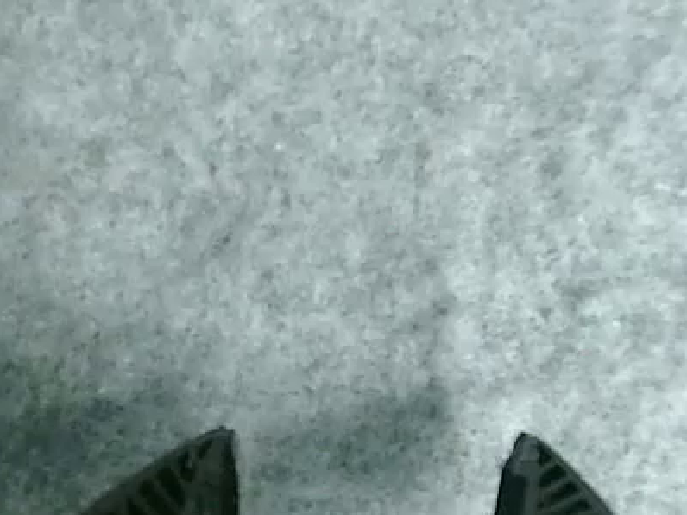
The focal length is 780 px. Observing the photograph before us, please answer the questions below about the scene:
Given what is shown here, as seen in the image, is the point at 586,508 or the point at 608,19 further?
the point at 608,19

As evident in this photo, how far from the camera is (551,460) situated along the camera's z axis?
4.55 inches

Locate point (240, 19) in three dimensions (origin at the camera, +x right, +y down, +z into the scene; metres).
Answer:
(-0.019, -0.044, 0.148)

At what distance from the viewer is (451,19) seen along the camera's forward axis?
15.3 cm

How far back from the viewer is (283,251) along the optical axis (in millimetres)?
141

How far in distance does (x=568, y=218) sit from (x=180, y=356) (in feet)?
0.247

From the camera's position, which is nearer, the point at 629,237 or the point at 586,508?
the point at 586,508

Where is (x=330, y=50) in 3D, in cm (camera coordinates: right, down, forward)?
(-0.3, -3.9, 14.9)

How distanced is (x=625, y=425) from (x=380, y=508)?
0.152ft

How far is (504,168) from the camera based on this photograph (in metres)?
0.148

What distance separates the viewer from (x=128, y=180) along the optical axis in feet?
0.461

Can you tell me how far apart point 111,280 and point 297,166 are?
4.0 cm

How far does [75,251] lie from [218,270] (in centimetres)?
2.6

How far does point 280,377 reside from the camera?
13.7 cm

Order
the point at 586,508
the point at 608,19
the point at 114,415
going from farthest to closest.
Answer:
the point at 608,19 → the point at 114,415 → the point at 586,508

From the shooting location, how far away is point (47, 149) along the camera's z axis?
0.459ft

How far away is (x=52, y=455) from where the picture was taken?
13.0cm

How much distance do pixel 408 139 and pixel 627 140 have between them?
41 mm

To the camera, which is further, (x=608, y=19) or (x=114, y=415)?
(x=608, y=19)

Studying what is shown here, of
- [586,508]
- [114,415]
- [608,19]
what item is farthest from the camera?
[608,19]

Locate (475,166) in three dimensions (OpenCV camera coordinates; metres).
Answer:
(0.024, -0.017, 0.148)

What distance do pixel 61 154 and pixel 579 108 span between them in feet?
0.316

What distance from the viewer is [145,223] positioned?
0.457 ft
